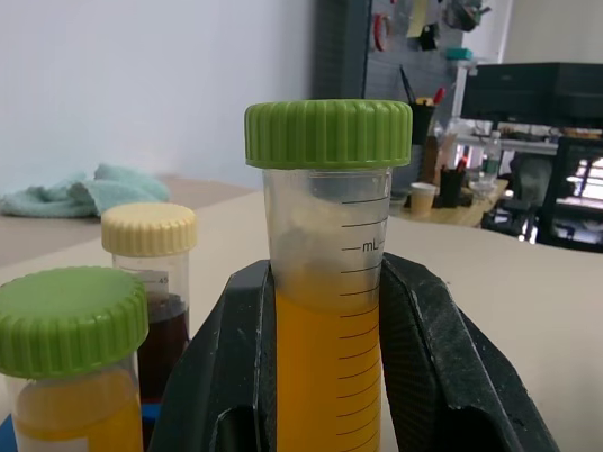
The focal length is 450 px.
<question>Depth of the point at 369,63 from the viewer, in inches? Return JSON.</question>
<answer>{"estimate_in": 42.2}</answer>
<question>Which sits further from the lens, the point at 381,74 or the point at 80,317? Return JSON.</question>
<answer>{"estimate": "point at 381,74"}</answer>
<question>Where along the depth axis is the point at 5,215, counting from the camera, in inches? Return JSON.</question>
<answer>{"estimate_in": 22.0}</answer>
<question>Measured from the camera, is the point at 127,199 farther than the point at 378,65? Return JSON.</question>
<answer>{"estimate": false}</answer>
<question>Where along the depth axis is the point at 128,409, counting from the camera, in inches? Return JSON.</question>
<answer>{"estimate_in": 4.3}</answer>
